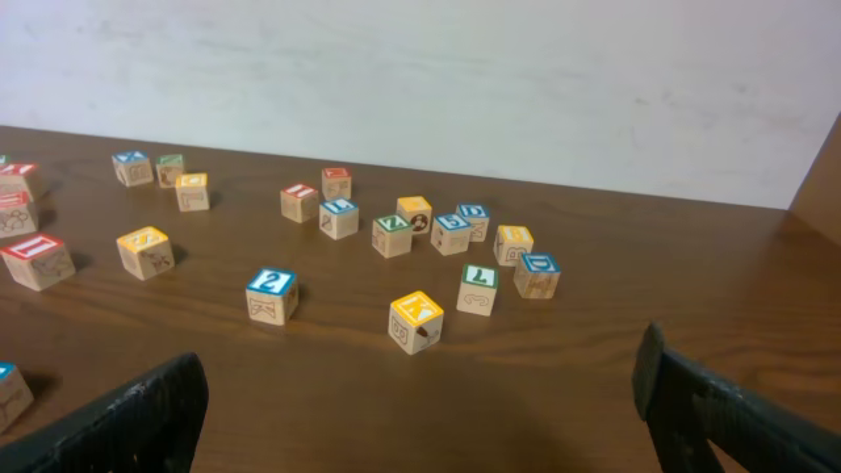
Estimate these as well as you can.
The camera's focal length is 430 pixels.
Prompt: From the fingertips, how far forward (along the gripper axis) is the yellow cube located at (414,319)? Roughly is fine. Tell me briefly.
Response: Close to 19 centimetres.

